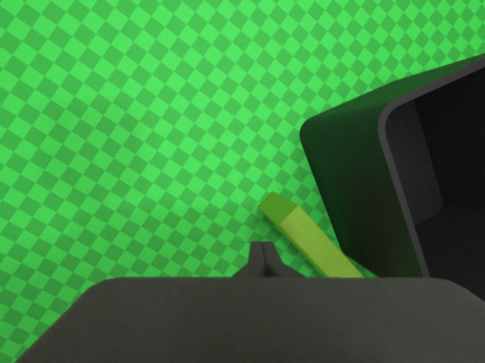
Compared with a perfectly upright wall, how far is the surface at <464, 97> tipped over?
0°
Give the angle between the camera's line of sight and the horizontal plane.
77°
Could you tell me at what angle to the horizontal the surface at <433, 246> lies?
90°
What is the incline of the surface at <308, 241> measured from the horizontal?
0°
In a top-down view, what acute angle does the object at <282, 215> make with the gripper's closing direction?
47°
